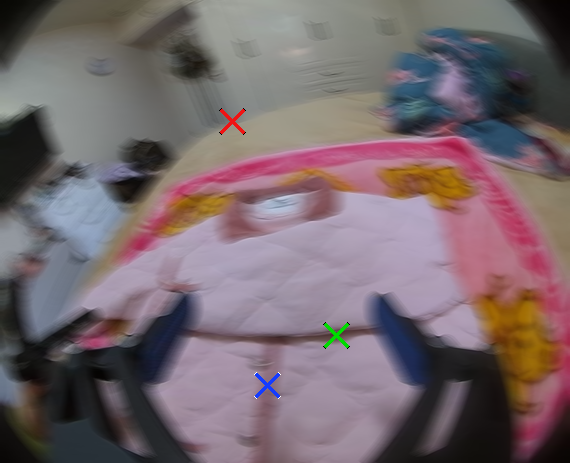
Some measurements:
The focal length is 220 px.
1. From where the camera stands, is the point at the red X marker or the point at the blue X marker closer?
The point at the blue X marker
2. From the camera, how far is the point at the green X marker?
Around 227 millimetres
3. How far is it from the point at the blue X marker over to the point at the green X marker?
Around 99 millimetres
